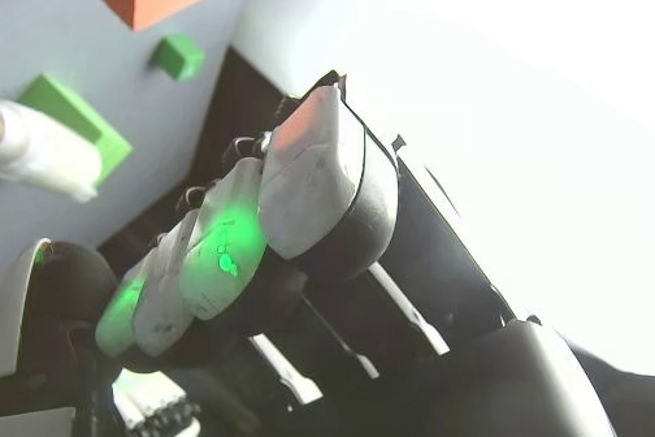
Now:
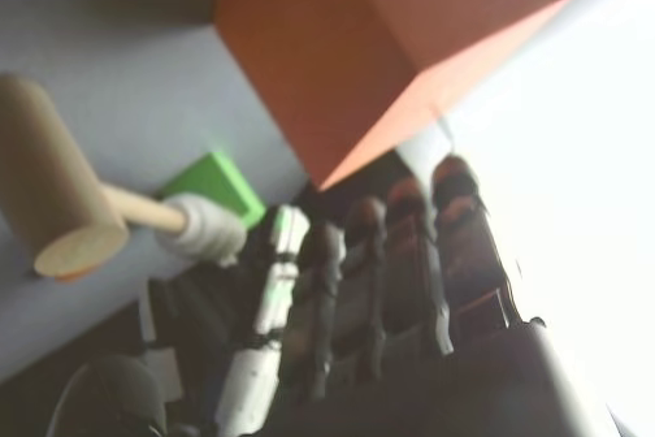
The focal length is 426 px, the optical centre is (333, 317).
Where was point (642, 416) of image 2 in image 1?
[572, 316]
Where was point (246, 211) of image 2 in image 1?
[98, 135]
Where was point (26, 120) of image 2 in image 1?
out of view
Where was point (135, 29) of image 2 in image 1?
out of view
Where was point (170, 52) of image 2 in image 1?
out of view
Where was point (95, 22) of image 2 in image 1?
out of view
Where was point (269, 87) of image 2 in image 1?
out of view
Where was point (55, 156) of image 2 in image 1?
out of view
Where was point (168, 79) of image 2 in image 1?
out of view
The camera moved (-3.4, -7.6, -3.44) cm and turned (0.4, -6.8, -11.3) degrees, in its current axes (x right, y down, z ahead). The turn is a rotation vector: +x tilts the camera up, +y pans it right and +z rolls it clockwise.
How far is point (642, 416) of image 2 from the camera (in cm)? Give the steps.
In image 1: (572, 316)
Lens distortion: small
Without the rotation = (572, 316) rotated by (-0.4, 6.8, 11.3) degrees = (638, 375)
Disparity in y = 375 − 416 = -41 px
Pixels from centre = 375 − 317 = 58 px
Depth = (focal length × move down − pixels from centre × move ahead) / disparity = (426 × (-7.6) − 58 × (-3.44)) / (-41) = (-3237.6 − (-199.52)) / (-41) = -3038.08 / (-41) = 74.1 cm
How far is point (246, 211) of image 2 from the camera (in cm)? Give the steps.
In image 1: (98, 135)
Lens distortion: small
Without the rotation = (98, 135) rotated by (-0.4, 6.8, 11.3) degrees = (197, 112)
Disparity in y = 112 − 211 = -99 px
Pixels from centre = 112 − 317 = -205 px
Depth = (focal length × move down − pixels from centre × move ahead) / disparity = (426 × (-7.6) − (-205) × (-3.44)) / (-99) = (-3237.6 − 705.2) / (-99) = -3942.8 / (-99) = 39.8 cm
